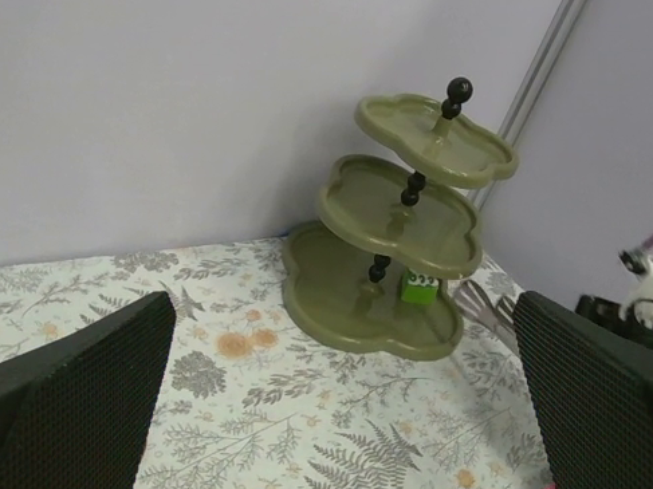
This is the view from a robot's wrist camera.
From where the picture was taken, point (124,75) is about 0.596 metres away.
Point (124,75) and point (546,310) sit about 0.567 metres from each other.
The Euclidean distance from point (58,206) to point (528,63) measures 0.719 metres.
